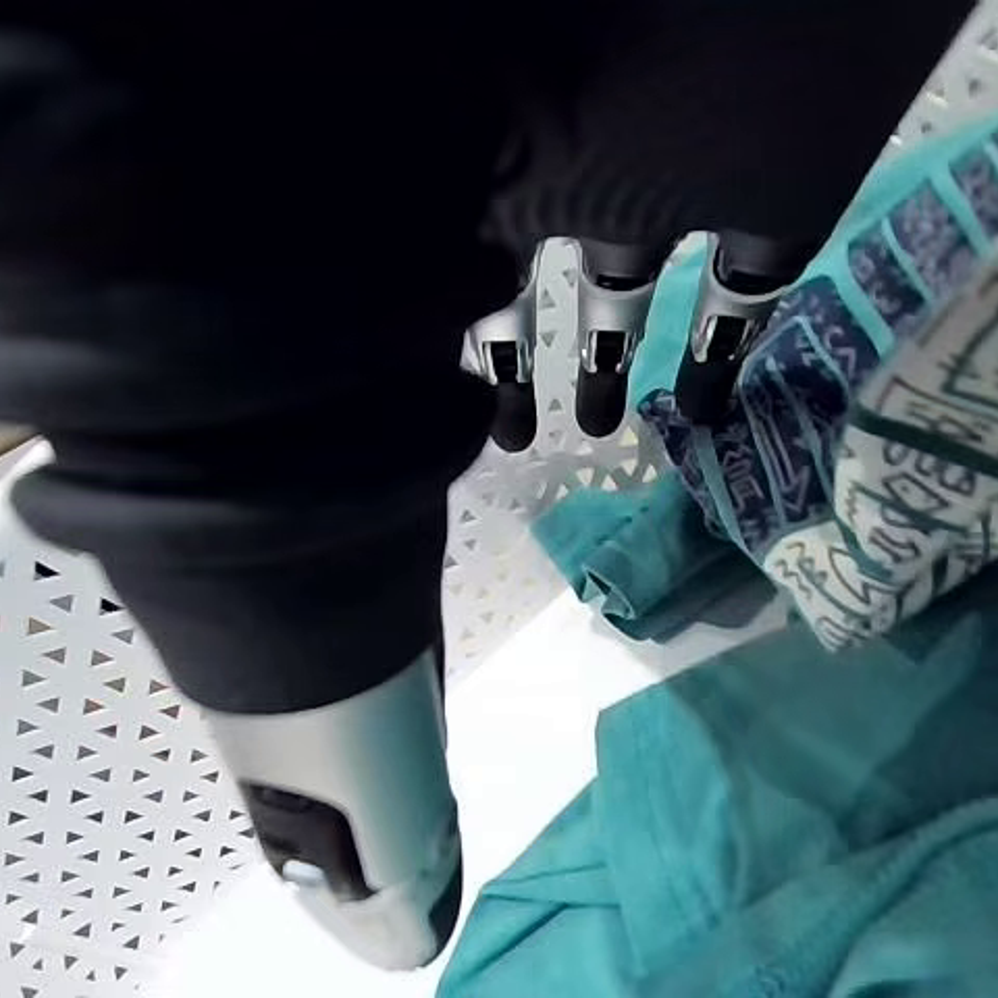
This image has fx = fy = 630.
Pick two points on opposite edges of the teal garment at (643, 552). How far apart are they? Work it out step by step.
Physical span ≈ 6.2 cm
Edge pixels: (594, 488), (694, 618)
Span in the image = √((694 - 594)² + (618 - 488)²) = 164 px
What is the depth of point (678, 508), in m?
0.207
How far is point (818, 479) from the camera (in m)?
0.145
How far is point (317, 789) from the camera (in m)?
0.074
